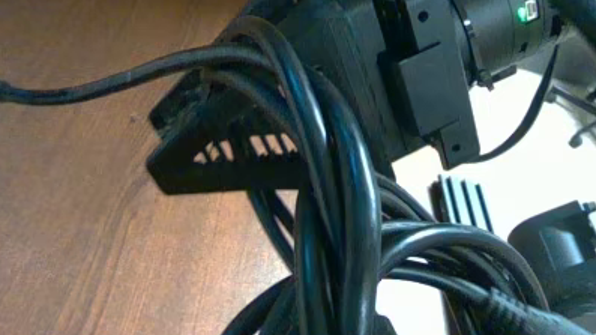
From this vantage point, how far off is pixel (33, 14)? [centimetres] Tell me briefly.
Along the camera's viewing axis, pixel (33, 14) is 62.7 cm out.

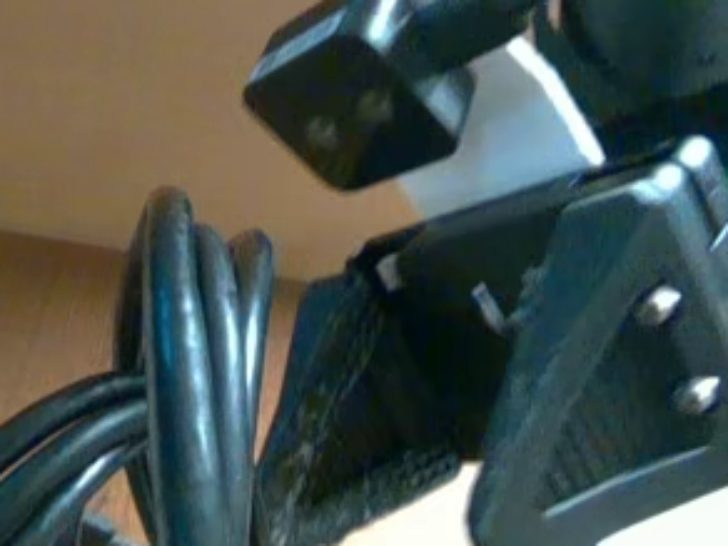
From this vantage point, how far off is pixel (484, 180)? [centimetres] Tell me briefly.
Along the camera's viewing axis, pixel (484, 180) is 21.0 cm out.

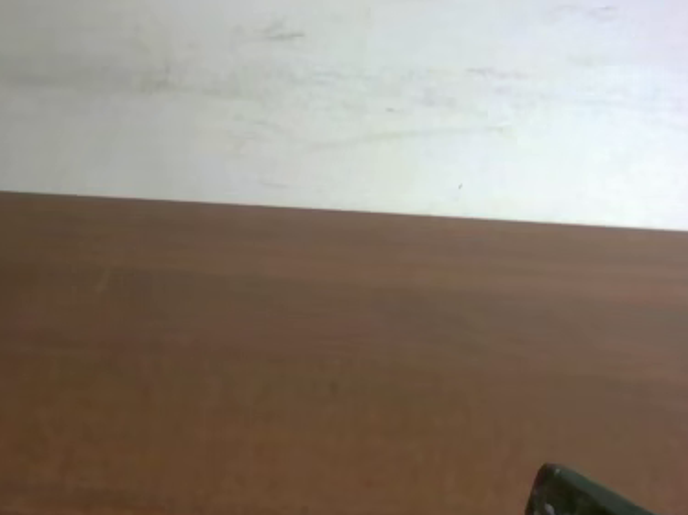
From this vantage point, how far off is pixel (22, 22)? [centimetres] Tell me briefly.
Along the camera's viewing axis, pixel (22, 22) is 53.6 cm out.

